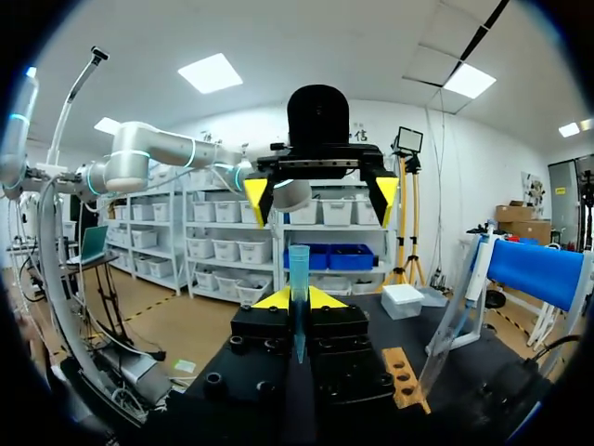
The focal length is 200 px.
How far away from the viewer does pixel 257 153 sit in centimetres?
36.0

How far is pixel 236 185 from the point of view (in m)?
0.578

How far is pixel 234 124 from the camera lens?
2.527 metres

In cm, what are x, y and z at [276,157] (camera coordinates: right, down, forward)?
(-2.5, -6.0, 19.2)

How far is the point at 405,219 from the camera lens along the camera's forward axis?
1.604 meters

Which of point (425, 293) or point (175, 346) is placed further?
point (175, 346)

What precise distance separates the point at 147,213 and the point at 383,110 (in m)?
3.718

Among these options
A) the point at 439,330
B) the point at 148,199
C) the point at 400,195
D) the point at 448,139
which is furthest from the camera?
the point at 148,199

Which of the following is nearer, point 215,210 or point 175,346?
point 175,346

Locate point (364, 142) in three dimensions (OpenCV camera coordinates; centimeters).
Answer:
(80.3, -94.0, 227.3)

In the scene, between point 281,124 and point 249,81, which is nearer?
point 249,81

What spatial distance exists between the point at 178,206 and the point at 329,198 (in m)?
1.958

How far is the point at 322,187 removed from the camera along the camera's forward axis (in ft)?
7.172

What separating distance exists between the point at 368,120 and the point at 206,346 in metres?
3.049

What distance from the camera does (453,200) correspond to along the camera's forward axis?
208.8 centimetres

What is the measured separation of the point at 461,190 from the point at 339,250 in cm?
200.1

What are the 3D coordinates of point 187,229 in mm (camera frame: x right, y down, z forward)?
(-1372, 158, 2073)

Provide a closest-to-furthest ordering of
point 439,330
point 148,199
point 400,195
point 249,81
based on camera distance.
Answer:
point 439,330 → point 400,195 → point 249,81 → point 148,199

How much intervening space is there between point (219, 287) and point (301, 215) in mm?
1257

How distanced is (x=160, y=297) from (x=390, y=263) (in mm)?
2748

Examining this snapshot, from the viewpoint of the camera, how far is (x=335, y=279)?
2.046 m

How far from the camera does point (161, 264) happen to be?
88.74 inches

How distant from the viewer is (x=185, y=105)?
7.210ft
